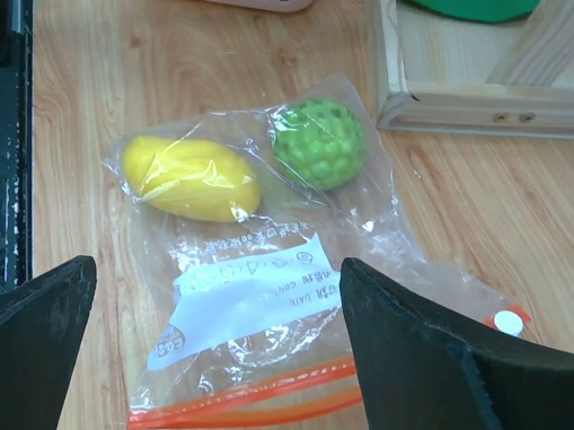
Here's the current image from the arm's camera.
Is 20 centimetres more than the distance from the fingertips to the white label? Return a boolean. true
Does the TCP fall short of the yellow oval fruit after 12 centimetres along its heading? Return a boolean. true
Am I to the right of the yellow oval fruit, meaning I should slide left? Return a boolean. true
